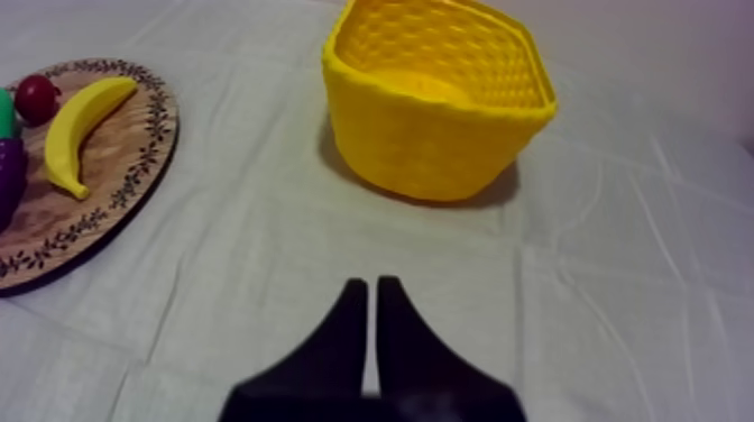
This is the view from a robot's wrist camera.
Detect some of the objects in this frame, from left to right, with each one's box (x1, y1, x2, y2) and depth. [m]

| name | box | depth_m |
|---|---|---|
| round wooden tray | [0, 58, 178, 295] | 0.321 |
| red toy cherry | [15, 74, 61, 127] | 0.313 |
| yellow toy banana | [45, 76, 137, 200] | 0.319 |
| yellow basket | [323, 0, 557, 201] | 0.269 |

